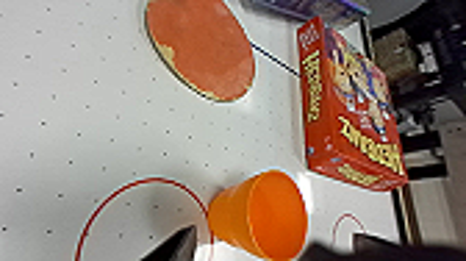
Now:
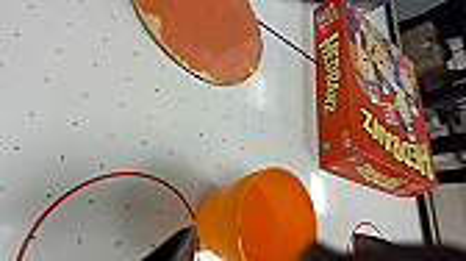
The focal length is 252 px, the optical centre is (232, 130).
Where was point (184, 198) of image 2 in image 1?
[198, 198]
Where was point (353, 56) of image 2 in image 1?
[331, 72]
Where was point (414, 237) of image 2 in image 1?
[390, 227]
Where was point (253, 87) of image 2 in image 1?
[249, 102]
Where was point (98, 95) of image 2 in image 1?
[127, 117]
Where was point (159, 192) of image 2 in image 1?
[179, 195]
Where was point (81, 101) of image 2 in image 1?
[115, 122]
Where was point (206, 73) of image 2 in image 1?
[210, 92]
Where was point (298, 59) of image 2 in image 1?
[285, 75]
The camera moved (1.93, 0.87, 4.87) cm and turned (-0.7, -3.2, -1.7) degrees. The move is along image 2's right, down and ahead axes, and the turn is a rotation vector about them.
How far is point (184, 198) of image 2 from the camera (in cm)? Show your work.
In image 1: (198, 198)
Lens distortion: small
With the camera's turn undone = (198, 198) rotated by (0.7, 3.2, 1.7) degrees = (210, 193)
Shift in x = 210 - 184 = 26 px
Pixels from centre = 210 - 232 = -22 px
Depth = (focal length × move right - pixels from centre × move ahead) / shift = (252 × 1.93 - (-22) × 4.87) / 26 = (486.36 - (-107.14)) / 26 = 593.5 / 26 = 22.8 cm
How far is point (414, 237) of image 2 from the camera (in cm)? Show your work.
In image 1: (390, 227)
Lens distortion: small
With the camera's turn undone = (390, 227) rotated by (0.7, 3.2, 1.7) degrees = (406, 232)
Shift in x = 406 - 414 = -8 px, too small to triangulate
Depth by eye ≈ 46.7 cm
